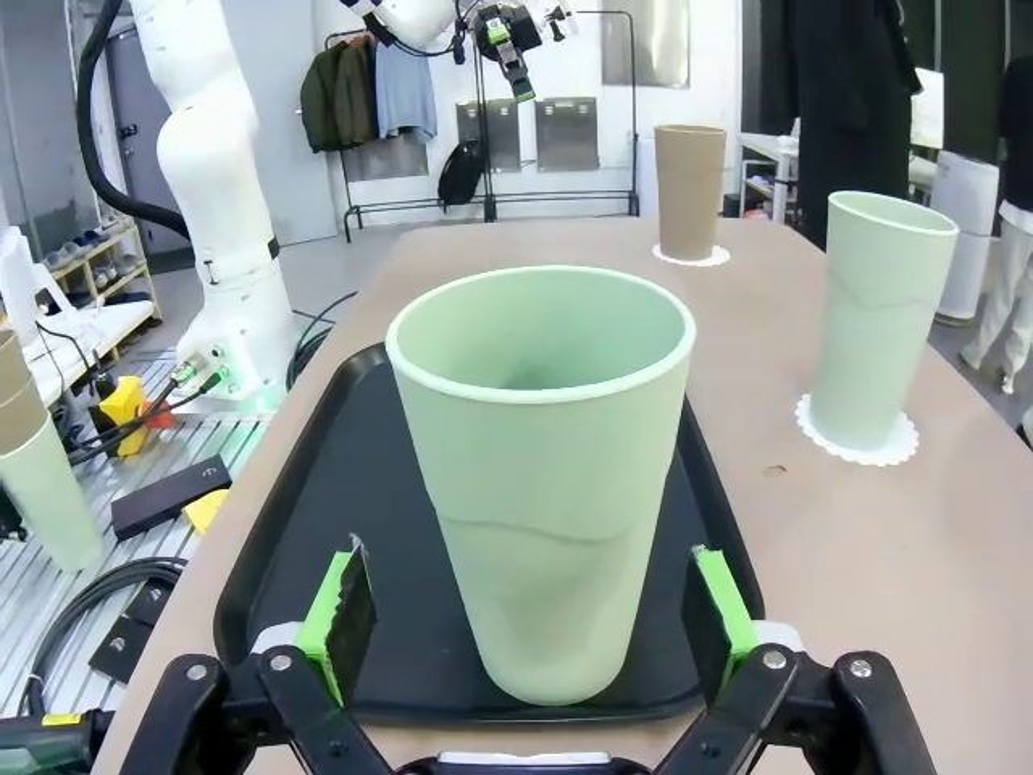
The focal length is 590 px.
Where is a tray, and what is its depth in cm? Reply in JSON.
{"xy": [349, 480], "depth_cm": 35.7}
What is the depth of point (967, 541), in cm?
26.8
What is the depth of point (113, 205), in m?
0.591
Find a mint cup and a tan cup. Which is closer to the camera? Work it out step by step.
Mint cup: at (589, 435), depth ≈ 13.7 cm
Tan cup: at (690, 152), depth ≈ 58.8 cm
Depths: 13.7 < 58.8
Closer: mint cup
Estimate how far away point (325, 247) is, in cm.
373.9
